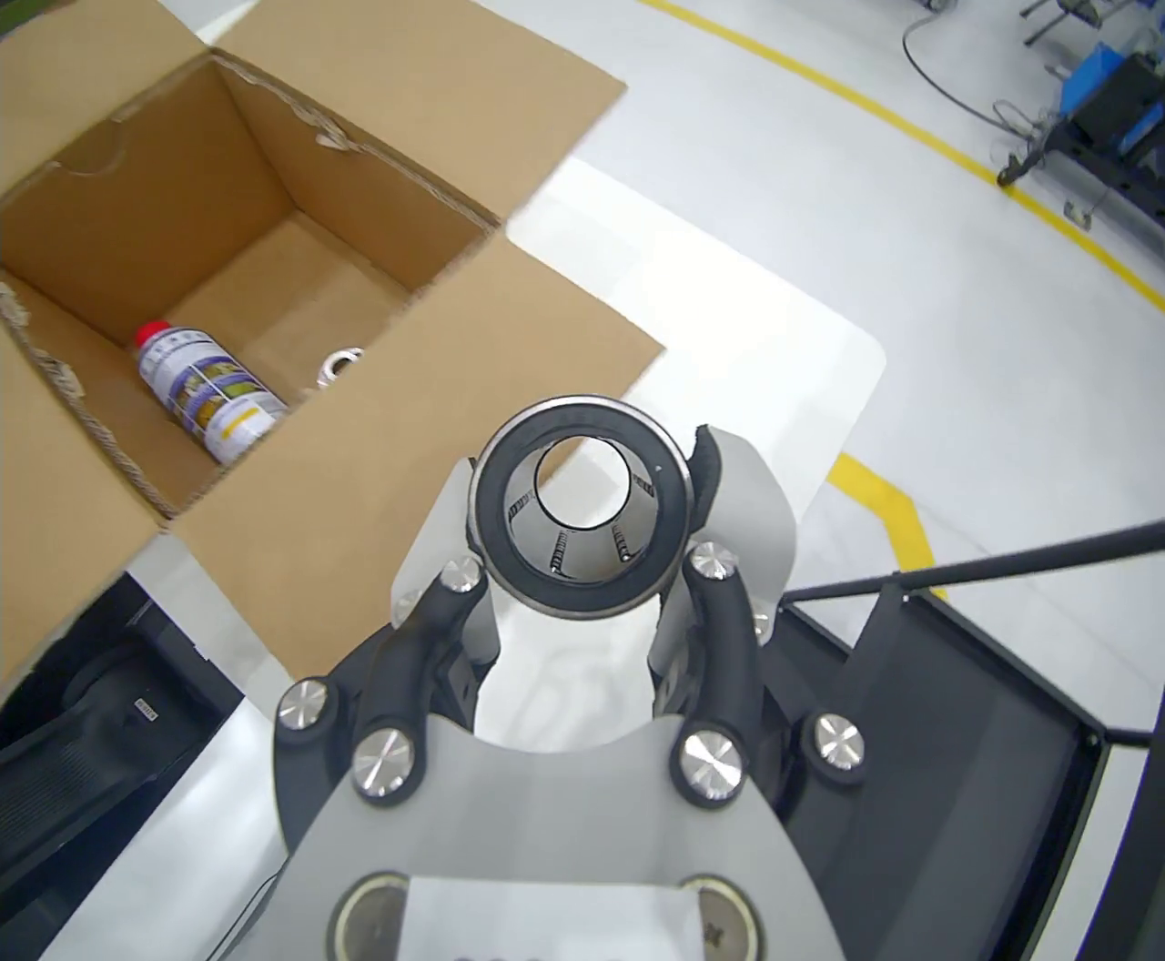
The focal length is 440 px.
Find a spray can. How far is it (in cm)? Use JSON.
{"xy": [216, 399], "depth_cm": 30.6}
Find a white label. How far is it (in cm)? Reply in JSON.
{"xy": [450, 919], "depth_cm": 4.4}
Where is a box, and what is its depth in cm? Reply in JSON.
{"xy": [313, 185], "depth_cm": 36.6}
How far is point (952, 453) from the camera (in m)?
1.10
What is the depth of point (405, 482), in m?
0.20
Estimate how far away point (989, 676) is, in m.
0.53
